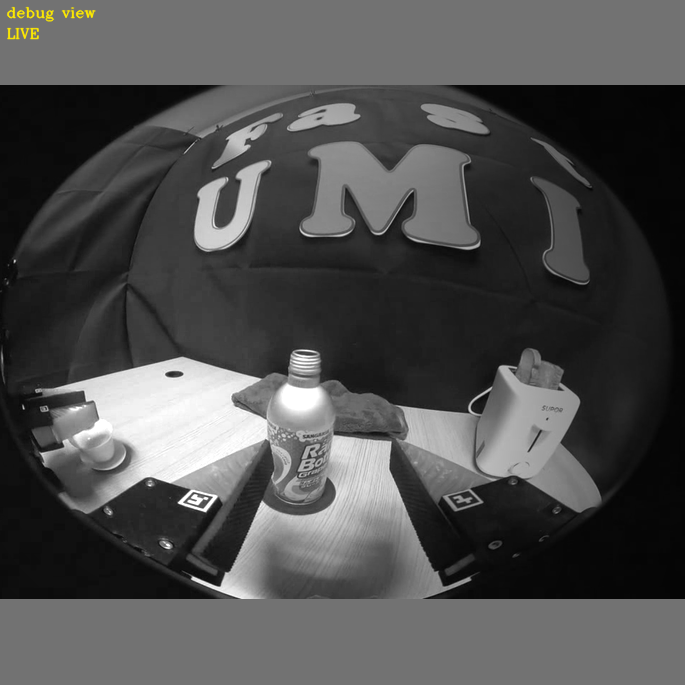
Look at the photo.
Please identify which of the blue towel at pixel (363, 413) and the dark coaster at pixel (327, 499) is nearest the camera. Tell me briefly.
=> The dark coaster is in front.
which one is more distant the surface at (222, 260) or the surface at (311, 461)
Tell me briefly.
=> I'd go with the surface at (222, 260).
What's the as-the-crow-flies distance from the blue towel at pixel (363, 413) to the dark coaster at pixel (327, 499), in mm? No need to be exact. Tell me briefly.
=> They're about 197 millimeters apart.
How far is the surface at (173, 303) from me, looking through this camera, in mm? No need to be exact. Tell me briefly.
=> It's roughly 597 millimeters from the lens.
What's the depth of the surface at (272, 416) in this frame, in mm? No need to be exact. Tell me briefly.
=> Maybe 167 millimeters.
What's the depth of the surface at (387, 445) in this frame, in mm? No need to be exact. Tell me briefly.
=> Estimated at 350 millimeters.
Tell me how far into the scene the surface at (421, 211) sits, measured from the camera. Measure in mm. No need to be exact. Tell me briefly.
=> Roughly 349 millimeters from the viewpoint.
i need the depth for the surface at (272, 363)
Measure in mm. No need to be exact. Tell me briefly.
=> 543 millimeters or so.
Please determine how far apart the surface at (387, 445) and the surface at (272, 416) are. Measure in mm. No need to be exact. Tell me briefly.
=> Looks like 262 millimeters.
